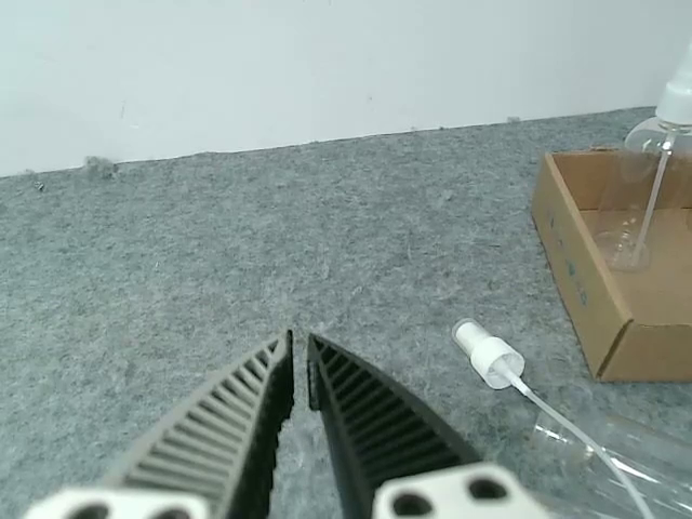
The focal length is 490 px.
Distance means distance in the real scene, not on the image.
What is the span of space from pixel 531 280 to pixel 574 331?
5.7cm

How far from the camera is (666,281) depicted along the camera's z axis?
1.254 ft

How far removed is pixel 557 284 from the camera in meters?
0.39

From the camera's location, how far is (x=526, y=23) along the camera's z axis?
1.766 ft

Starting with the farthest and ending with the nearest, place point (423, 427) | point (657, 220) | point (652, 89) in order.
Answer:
point (652, 89) → point (657, 220) → point (423, 427)

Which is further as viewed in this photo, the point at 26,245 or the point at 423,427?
the point at 26,245

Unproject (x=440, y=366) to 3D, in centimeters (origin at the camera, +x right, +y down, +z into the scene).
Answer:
(6.8, 7.2, 34.5)

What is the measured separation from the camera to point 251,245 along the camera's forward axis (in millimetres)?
456

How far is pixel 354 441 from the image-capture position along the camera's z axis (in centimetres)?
9.2

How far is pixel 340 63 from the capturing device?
562 millimetres

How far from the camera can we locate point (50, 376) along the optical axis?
1.202ft

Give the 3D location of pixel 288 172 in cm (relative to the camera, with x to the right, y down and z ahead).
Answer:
(-6.2, -10.1, 53.8)

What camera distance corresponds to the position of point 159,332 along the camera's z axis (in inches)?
15.35

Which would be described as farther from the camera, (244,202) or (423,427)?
(244,202)

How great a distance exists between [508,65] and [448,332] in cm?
36.7

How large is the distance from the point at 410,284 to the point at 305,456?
0.17 meters

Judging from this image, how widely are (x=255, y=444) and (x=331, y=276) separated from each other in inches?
13.04

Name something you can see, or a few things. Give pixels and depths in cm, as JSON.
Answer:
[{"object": "fuzzy grey worktop", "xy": [163, 249], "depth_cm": 46.7}]
